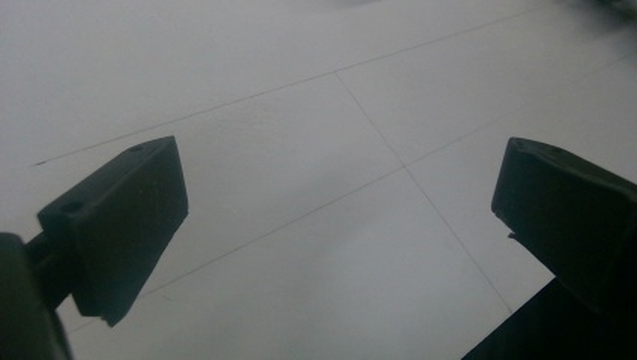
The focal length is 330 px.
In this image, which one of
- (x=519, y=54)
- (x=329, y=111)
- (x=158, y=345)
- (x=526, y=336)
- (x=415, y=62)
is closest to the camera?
(x=158, y=345)

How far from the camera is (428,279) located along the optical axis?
7.33 inches

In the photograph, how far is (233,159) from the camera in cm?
19.8

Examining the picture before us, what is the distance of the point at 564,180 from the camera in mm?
69

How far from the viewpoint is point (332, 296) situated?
0.171m

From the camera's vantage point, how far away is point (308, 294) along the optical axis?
0.169 meters

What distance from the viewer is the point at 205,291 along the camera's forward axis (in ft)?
0.525

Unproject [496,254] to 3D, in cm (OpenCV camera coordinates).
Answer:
(11.3, 4.7, 20.3)

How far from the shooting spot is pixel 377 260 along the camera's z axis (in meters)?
0.186

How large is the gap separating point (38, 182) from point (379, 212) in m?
0.188

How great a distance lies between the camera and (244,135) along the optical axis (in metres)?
0.208

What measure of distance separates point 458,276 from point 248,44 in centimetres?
21.8

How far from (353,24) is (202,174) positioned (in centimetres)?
18.9

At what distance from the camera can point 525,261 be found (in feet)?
0.669

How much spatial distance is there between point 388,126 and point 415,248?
8.9 cm

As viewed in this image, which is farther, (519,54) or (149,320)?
(519,54)

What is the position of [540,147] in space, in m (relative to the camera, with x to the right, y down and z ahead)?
(0.055, -0.008, 0.080)

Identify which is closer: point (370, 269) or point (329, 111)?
point (370, 269)

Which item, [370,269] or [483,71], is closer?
[370,269]

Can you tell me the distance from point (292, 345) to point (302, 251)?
4.7cm

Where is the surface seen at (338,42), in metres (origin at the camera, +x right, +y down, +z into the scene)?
(0.018, -0.113, 0.267)

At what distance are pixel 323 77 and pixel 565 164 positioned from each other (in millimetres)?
196

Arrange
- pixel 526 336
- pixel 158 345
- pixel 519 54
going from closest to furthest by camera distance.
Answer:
1. pixel 158 345
2. pixel 526 336
3. pixel 519 54
